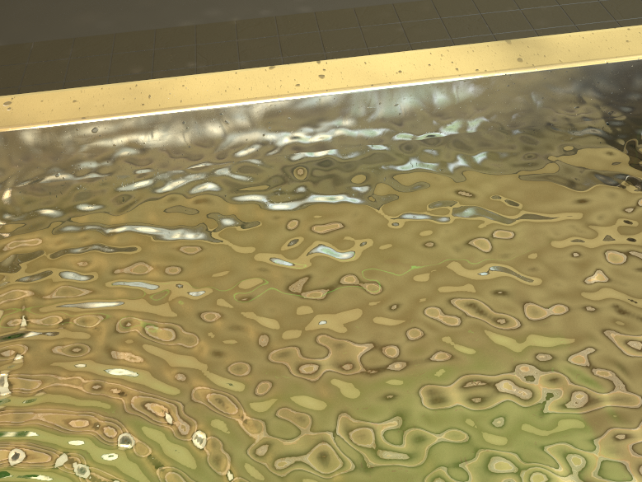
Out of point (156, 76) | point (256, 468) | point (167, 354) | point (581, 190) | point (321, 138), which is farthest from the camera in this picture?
point (156, 76)

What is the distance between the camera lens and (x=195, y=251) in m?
1.06

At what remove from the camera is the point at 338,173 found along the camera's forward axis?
3.83ft

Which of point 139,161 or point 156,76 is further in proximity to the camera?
point 156,76

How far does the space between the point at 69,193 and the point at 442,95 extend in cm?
62

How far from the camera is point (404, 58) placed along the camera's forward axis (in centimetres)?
119

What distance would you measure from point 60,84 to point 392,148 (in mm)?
1741

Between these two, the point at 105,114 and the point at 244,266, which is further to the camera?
the point at 105,114

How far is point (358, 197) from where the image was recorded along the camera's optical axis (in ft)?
3.69

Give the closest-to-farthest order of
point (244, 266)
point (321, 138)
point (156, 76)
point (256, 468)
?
point (256, 468), point (244, 266), point (321, 138), point (156, 76)

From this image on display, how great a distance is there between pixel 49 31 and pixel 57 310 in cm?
215

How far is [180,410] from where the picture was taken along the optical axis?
2.87 ft

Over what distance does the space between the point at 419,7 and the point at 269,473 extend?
92.4 inches

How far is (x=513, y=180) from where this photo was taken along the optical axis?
114 centimetres

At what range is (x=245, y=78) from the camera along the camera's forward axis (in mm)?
1165

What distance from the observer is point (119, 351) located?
0.94 meters

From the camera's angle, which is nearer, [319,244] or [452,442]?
[452,442]

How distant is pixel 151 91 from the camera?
115 cm

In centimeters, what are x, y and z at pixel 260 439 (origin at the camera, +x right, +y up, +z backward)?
(-7, -23, -85)

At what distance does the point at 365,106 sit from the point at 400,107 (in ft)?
0.19

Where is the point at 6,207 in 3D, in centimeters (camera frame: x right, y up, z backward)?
(-50, 5, -115)

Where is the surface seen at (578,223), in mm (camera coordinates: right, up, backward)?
(373, 25, -1063)

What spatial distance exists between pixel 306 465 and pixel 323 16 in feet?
7.43
